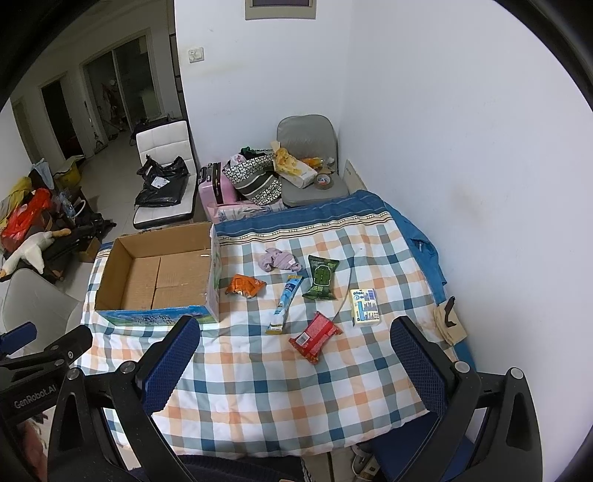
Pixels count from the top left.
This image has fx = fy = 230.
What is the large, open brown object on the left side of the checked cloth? It is an empty cardboard box.
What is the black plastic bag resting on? a white chair
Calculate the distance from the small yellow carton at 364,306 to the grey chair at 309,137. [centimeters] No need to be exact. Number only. 119
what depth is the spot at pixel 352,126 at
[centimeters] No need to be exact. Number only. 114
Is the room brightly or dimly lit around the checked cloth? brightly lit
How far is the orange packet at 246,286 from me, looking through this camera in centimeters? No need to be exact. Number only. 54
